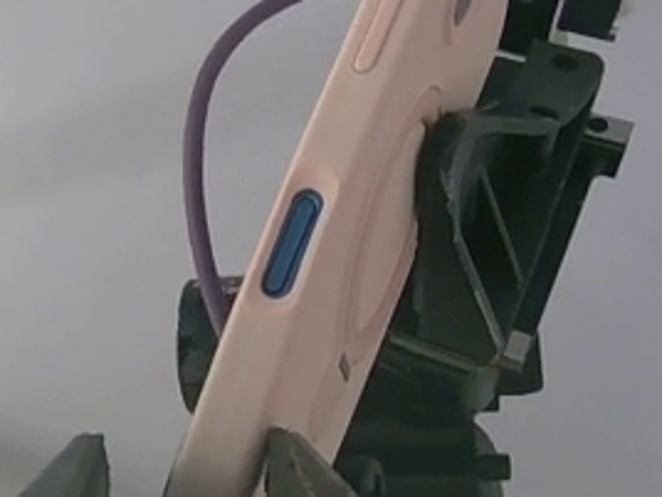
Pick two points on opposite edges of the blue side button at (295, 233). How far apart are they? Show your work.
Actual span: about 1.7 cm
Endpoints: (272, 295), (312, 191)
Apparent span = sqrt((312 - 272)^2 + (295 - 191)^2) = 111 px
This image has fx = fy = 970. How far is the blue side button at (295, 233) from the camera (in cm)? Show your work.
Depth = focal length * actual span / apparent span = 970 * 1.7 / 111 = 14.9 cm
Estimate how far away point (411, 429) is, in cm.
34.6
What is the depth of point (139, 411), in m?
0.770
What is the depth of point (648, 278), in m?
0.646
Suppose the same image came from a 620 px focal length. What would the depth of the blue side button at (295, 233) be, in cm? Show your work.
Depth = focal length * actual span / apparent span = 620 * 1.7 / 111 = 9.5 cm
